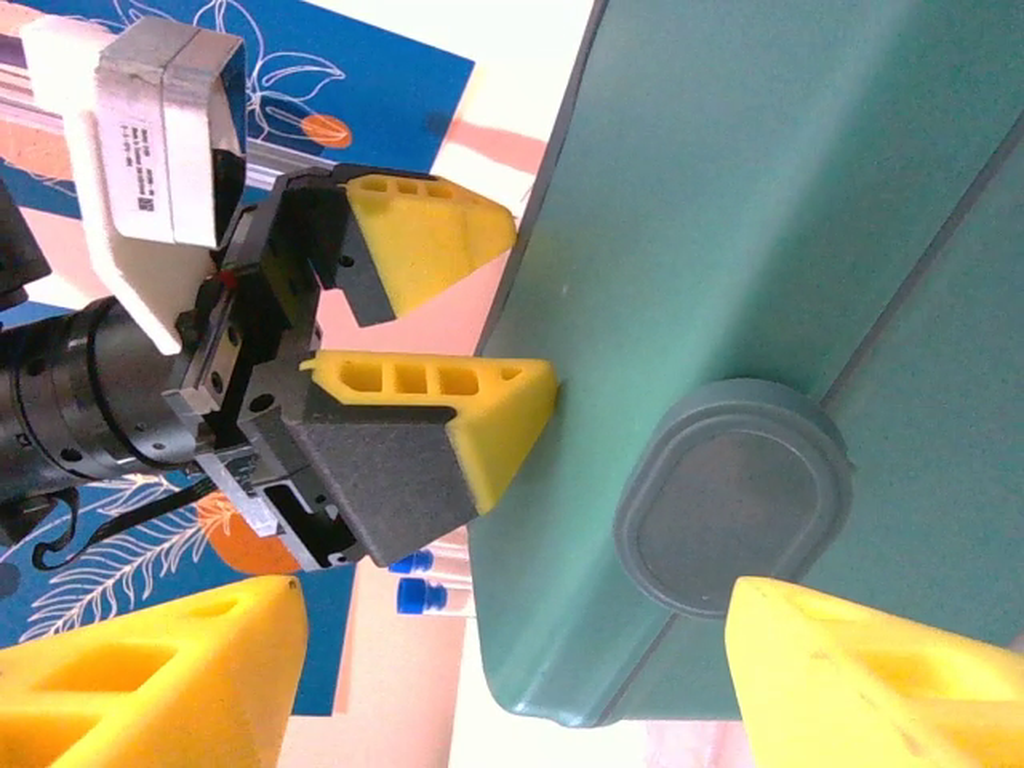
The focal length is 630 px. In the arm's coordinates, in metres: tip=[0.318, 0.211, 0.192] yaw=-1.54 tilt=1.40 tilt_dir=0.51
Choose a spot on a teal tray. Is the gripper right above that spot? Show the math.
Teal tray: pixel (784, 204)
Spot straight below the gripper: (689, 627)
Error right in the image ≈ 0.042 m
Error up in the image ≈ 0.057 m
Image right, in the arm's axes = (cos(yaw), sin(yaw)) = (cos(-1.54), sin(-1.54)) = (0.031, -1.000)
Image up, in the arm's axes = (-sin(yaw), cos(yaw)) = (1.000, 0.031)
Move = error right · image right + error up · image up = 0.042 · (0.031, -1.000) + 0.057 · (1.000, 0.031) = (0.058, -0.040) m
Goal = tip + move = (0.318, 0.211) + (0.058, -0.040) = (0.376, 0.171) m
Length of the move = √(0.058² + (-0.040)²) = 0.070 m
Lined up (within 0.02 m)? 0.070 ≥ 0.02, so no
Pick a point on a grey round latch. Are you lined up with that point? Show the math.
Grey round latch: pixel (738, 492)
Spot straight below the gripper: (689, 627)
Error right in the image ≈ 0.004 m
Error up in the image ≈ 0.024 m
Image right, in the arm's axes = (cos(yaw), sin(yaw)) = (cos(-1.54), sin(-1.54)) = (0.031, -1.000)
Image up, in the arm's axes = (-sin(yaw), cos(yaw)) = (1.000, 0.031)
Move = error right · image right + error up · image up = 0.004 · (0.031, -1.000) + 0.024 · (1.000, 0.031) = (0.024, -0.003) m
Goal = tip + move = (0.318, 0.211) + (0.024, -0.003) = (0.342, 0.208) m
Length of the move = √(0.024² + (-0.003)²) = 0.024 m
Lined up (within 0.02 m)? 0.024 ≥ 0.02, so no
